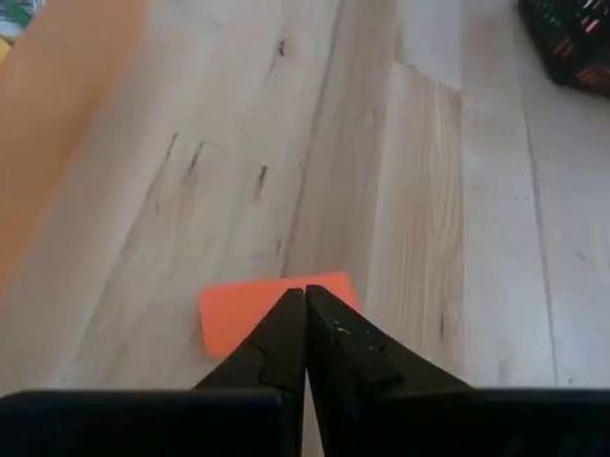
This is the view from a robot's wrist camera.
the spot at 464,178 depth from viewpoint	20.6 centimeters.
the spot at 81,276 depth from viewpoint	11.8 centimeters.
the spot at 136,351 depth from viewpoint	11.5 centimeters.
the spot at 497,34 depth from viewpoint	28.2 centimeters.
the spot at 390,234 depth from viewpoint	17.3 centimeters.
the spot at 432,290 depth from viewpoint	16.8 centimeters.
